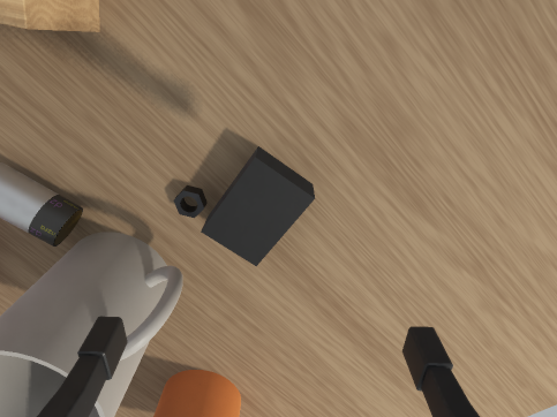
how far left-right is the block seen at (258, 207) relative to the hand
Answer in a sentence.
The lateral shift required before the jaws line up with the block seen at (258, 207) is 0.6 centimeters to the left.
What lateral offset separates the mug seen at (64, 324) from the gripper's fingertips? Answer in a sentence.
Seen from the wrist camera, the mug seen at (64, 324) is offset from the fingertips by 10.9 centimeters to the left.
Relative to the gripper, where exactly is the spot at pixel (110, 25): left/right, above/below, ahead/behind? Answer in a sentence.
Relative to the gripper's fingertips, the spot at pixel (110, 25) is positioned 9.6 centimeters to the left, 10.1 centimeters up and 14.0 centimeters forward.
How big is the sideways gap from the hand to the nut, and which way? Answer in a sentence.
The lateral move that lines the hand up with the nut is 5.8 centimeters to the left.
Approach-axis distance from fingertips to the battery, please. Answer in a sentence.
Counting only the direction the gripper points, the battery is ahead of the jaw tips by 10.8 centimeters.
